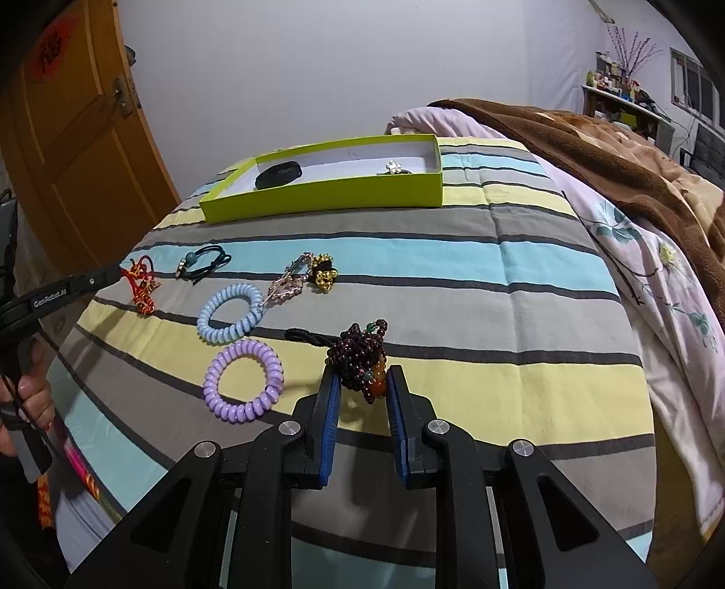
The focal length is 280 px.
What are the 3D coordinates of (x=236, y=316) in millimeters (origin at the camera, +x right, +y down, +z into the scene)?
(-89, 9, 187)

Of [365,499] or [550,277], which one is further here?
[550,277]

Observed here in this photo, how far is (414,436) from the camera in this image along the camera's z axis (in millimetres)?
73

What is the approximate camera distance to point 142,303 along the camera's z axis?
20.4 centimetres

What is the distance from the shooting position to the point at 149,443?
0.12 m

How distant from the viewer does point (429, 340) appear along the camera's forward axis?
0.488 feet

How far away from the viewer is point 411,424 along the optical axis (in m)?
0.08

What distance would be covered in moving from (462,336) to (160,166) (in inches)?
45.28

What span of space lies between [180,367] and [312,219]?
0.585 feet

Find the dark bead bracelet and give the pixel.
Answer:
[363,358]

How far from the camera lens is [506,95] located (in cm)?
114.3

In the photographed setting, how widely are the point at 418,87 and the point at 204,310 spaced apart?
147.2cm

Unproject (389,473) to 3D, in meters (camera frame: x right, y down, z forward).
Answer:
(0.012, 0.073, 0.105)

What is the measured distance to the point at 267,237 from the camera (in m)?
0.25

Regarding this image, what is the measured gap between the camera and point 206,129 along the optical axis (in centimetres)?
97.7

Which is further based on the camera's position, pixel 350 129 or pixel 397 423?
pixel 350 129

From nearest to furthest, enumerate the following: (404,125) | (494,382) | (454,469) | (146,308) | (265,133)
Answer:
(454,469) → (494,382) → (146,308) → (404,125) → (265,133)

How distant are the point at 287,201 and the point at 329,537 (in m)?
0.27

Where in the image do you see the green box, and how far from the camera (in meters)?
(326,190), 0.246 meters
